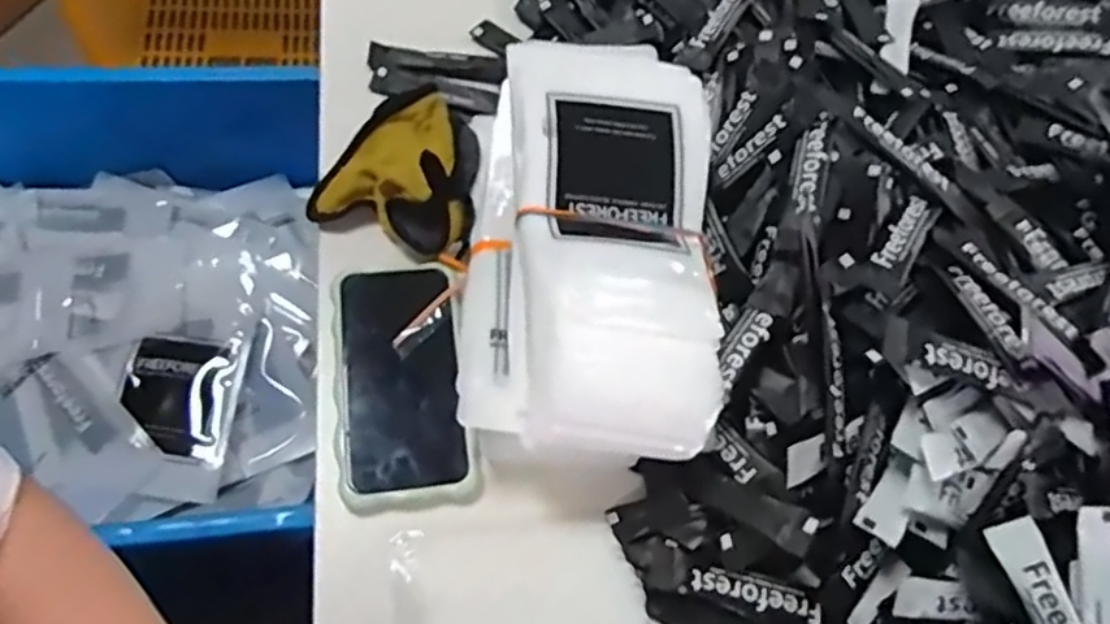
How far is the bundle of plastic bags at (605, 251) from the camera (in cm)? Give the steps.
Opposite edges: (590, 44), (590, 452)
True span across the line of sight ≈ 25.0 cm
Apparent span = 452 - 44 = 408 px
Focal length ≈ 780 px
Depth = focal length · true span / apparent span = 780 · 25.0 / 408 = 47.8 cm
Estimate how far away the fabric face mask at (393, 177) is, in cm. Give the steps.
Opposite edges: (435, 86), (385, 232)
True span across the line of sight ≈ 10.4 cm
Apparent span = √((435 - 385)² + (232 - 86)²) = 154 px
Depth = focal length · true span / apparent span = 780 · 10.4 / 154 = 52.7 cm
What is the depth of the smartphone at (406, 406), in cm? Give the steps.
Opposite edges: (384, 270), (412, 508)
True span across the line of sight ≈ 14.6 cm
Apparent span = √((412 - 384)² + (508 - 270)²) = 240 px
Depth = focal length · true span / apparent span = 780 · 14.6 / 240 = 47.5 cm
